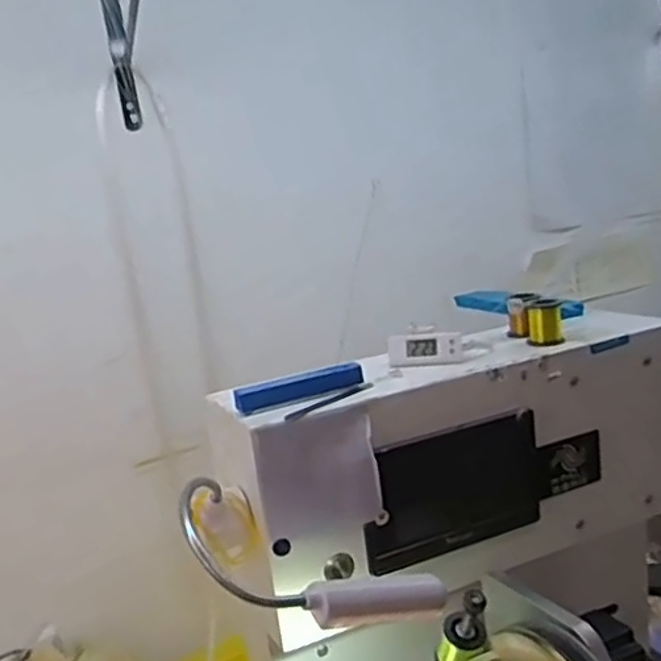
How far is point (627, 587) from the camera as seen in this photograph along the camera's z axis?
641 millimetres

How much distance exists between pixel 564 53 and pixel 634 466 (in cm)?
50.1

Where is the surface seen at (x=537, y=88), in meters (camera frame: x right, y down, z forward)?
(0.224, -0.260, 0.863)

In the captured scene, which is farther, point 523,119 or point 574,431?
point 523,119

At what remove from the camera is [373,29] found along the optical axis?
0.806 metres

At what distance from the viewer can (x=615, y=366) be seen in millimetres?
566

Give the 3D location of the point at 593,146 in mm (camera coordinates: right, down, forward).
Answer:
(297, -206, 900)

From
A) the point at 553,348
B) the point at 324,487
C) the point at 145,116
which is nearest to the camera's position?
the point at 324,487

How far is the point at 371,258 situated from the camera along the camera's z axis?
856 millimetres

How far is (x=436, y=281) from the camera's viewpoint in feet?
2.847

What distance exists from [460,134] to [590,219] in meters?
0.181

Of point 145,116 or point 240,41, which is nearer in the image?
point 145,116

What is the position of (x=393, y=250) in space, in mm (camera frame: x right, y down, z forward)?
(68, -87, 857)

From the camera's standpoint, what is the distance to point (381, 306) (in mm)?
863

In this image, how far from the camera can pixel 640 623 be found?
652 millimetres

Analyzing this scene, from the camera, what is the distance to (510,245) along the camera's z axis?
877 mm

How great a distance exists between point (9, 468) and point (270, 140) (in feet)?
1.401

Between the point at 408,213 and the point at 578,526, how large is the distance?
0.406 meters

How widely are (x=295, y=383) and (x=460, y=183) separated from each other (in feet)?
1.446

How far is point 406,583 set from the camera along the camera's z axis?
392 mm

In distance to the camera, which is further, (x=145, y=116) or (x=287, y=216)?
(x=287, y=216)

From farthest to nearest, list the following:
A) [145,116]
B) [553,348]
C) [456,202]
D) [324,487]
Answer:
[456,202], [145,116], [553,348], [324,487]

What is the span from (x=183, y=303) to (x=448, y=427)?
328 mm
